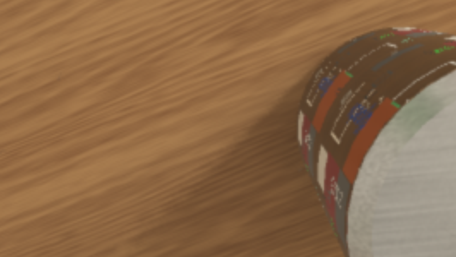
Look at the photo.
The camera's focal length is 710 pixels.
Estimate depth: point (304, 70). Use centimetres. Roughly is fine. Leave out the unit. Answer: 25
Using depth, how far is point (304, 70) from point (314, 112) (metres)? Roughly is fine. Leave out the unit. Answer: 0.04
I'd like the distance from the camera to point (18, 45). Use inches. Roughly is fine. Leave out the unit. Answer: 10
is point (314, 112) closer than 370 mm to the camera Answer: Yep
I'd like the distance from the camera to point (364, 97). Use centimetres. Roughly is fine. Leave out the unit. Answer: 16
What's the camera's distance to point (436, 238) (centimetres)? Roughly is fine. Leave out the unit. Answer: 13
